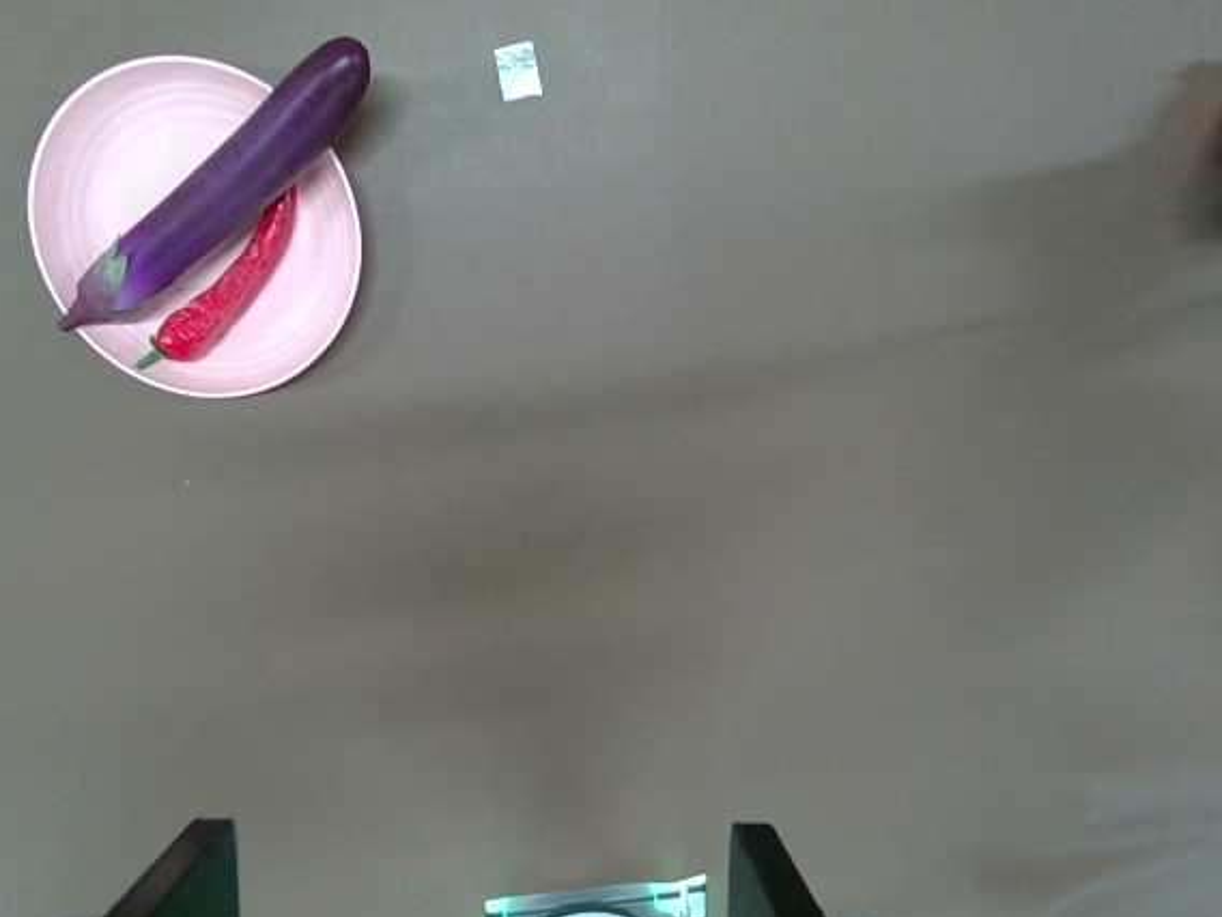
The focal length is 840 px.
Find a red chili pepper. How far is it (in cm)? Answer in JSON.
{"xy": [201, 321], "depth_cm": 52.4}
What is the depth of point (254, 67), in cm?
50.3
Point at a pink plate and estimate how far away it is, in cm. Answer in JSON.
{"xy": [125, 138], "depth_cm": 50.6}
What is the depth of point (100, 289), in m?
0.49
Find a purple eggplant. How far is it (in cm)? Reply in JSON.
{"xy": [302, 117], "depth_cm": 45.1}
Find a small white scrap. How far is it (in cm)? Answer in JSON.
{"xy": [517, 61], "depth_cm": 50.7}
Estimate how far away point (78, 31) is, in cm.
49.2
